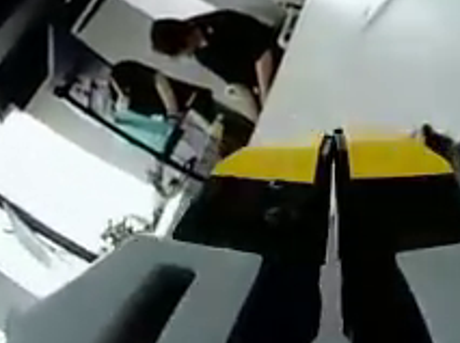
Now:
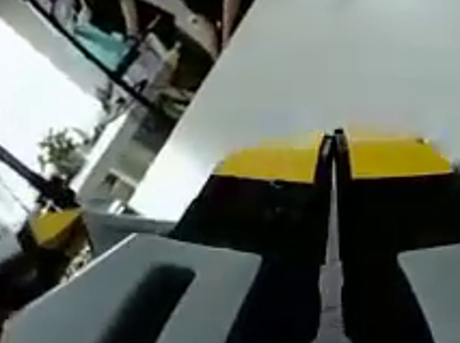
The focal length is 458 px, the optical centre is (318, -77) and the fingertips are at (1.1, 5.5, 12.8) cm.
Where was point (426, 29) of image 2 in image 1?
[436, 46]
